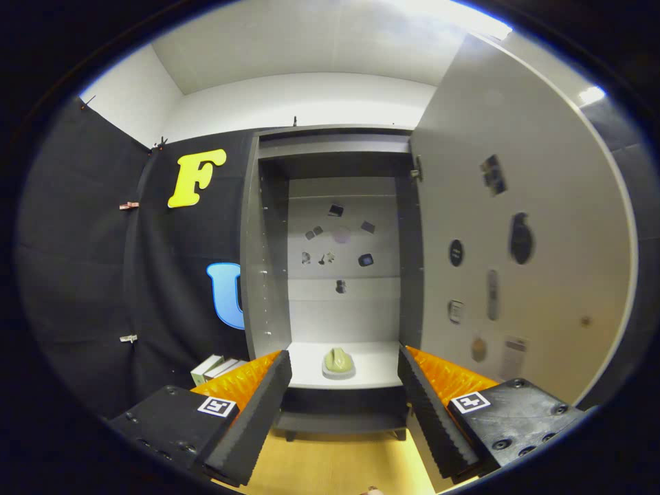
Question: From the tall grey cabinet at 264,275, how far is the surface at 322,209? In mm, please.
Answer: approximately 322 millimeters

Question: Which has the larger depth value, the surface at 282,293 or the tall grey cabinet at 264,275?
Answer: the surface at 282,293

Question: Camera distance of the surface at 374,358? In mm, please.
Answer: approximately 509 millimeters

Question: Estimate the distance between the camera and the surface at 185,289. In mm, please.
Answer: approximately 781 millimeters

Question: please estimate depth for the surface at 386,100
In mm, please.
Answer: approximately 974 millimeters

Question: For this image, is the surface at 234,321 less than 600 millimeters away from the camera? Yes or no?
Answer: no

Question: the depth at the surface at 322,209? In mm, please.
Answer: approximately 699 millimeters

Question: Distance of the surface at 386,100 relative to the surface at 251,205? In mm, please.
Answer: approximately 1103 millimeters

